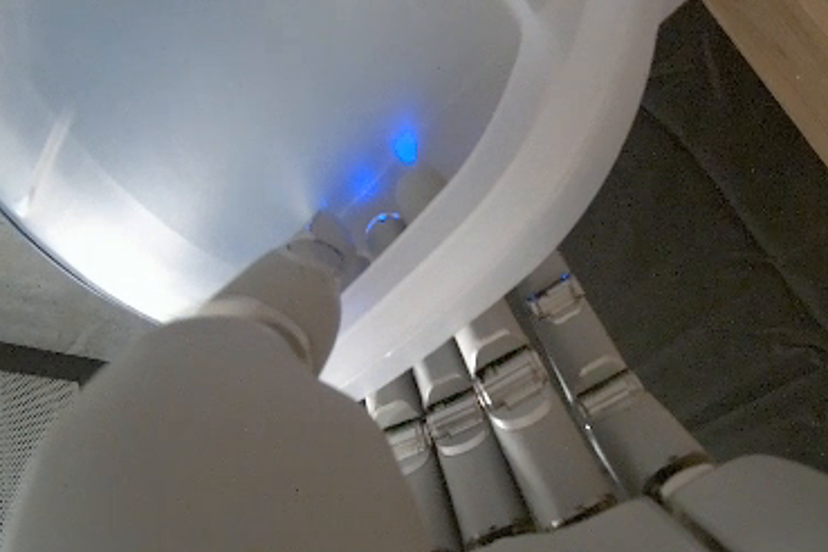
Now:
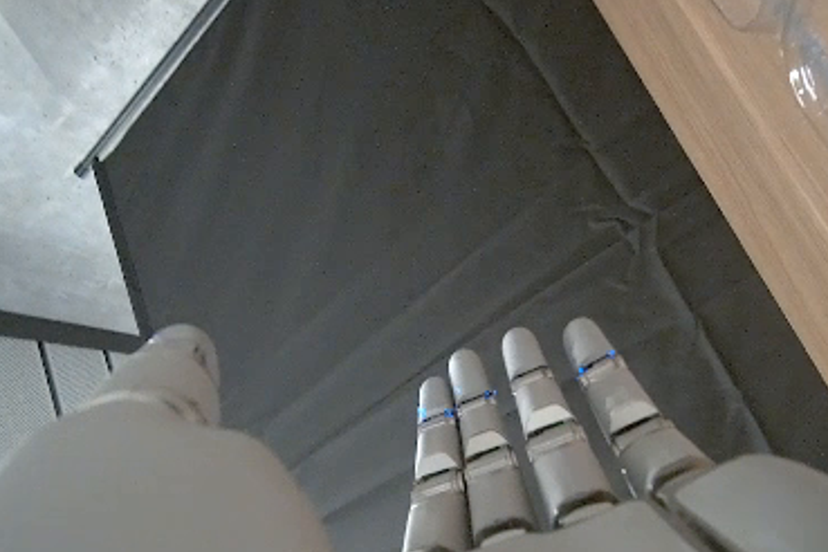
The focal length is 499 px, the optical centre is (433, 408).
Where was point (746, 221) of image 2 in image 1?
out of view
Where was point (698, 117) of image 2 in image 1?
out of view
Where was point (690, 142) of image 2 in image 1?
out of view
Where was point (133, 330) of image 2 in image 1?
hidden
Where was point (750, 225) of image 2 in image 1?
out of view
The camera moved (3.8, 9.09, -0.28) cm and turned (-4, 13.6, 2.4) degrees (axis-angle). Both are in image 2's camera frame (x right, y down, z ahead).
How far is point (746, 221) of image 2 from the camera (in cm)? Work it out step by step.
Same point in image 1: out of view, so can't triangulate
Depth ≈ 48.7 cm
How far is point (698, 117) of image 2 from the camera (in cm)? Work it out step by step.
Same point in image 1: out of view, so can't triangulate
Depth ≈ 47.5 cm
